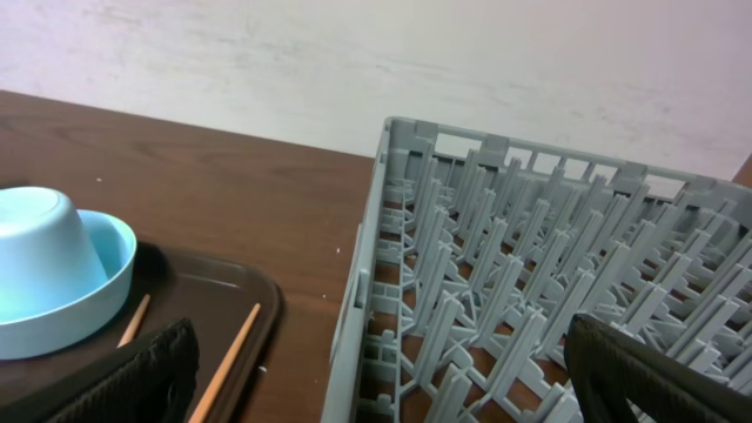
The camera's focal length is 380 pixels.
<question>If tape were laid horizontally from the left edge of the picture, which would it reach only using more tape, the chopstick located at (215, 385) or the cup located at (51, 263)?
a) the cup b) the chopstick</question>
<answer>b)</answer>
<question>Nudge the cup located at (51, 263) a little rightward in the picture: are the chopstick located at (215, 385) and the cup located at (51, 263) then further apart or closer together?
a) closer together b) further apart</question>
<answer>a)</answer>
